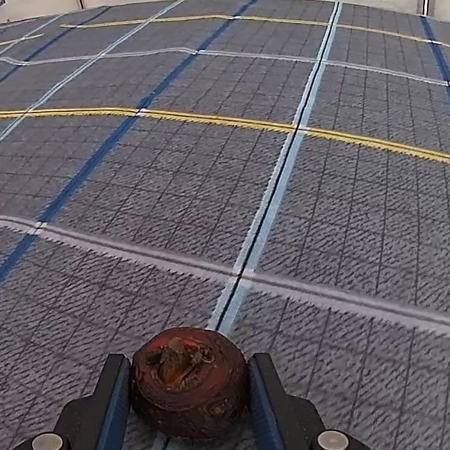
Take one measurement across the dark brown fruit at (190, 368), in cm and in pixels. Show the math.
Real size ≈ 3.3 cm
Endpoints: (185, 439), (194, 327)
Apparent size = √((194 − 185)² + (439 − 327)²) = 112 px
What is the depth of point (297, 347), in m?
0.13
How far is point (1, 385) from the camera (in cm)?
13.9
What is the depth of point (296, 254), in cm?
15.9
